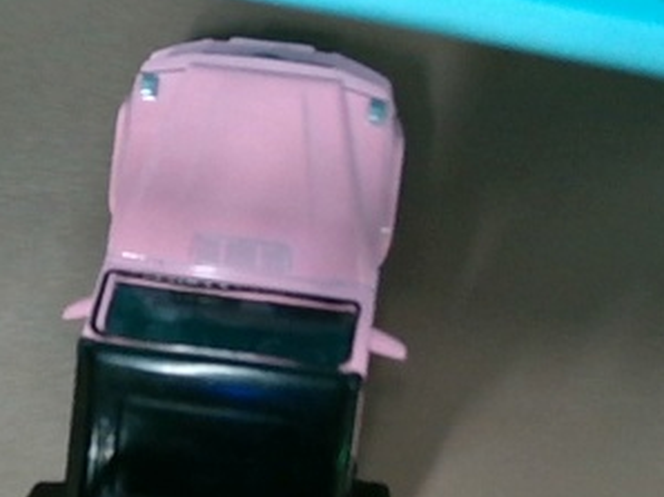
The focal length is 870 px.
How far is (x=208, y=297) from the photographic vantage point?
13.8cm

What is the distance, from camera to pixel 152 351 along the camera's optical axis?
0.427ft

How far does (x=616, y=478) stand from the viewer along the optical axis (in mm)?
188

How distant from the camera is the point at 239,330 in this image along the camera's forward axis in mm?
135

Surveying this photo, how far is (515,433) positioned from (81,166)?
0.11 meters

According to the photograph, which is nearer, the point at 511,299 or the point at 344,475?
the point at 344,475

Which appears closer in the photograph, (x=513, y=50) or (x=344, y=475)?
(x=344, y=475)

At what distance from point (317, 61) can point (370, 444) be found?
8.4 centimetres

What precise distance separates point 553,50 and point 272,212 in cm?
6.2

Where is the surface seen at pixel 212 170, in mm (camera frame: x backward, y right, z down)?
(-141, -20, -13)

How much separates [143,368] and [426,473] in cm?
8.1

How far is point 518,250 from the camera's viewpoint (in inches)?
7.01

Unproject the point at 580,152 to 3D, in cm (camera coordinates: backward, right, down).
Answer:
(-17.4, 4.9, -1.9)

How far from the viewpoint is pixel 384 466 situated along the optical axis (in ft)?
0.61

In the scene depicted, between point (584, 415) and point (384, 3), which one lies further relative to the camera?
point (584, 415)

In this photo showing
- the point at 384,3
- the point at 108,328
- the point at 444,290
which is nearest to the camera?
the point at 108,328

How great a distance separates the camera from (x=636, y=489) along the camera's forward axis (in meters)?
0.19

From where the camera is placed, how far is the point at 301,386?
133mm

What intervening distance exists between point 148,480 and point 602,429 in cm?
10.0

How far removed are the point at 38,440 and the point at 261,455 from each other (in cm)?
7.6

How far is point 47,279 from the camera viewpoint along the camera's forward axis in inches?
7.06

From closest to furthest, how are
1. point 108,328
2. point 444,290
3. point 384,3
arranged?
point 108,328, point 384,3, point 444,290

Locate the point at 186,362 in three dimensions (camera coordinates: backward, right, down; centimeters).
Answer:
(-13.1, -2.2, 1.7)
